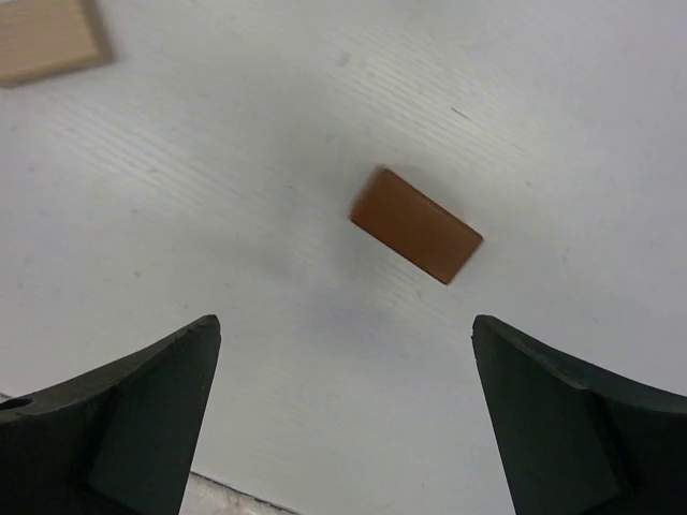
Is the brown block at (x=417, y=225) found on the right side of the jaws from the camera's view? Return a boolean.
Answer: True
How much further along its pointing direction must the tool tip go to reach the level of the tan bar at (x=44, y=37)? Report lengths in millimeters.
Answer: Approximately 115 millimeters.
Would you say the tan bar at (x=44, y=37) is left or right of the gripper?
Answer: Left.
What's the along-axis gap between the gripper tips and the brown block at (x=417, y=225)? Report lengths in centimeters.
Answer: Approximately 5.4 centimeters.
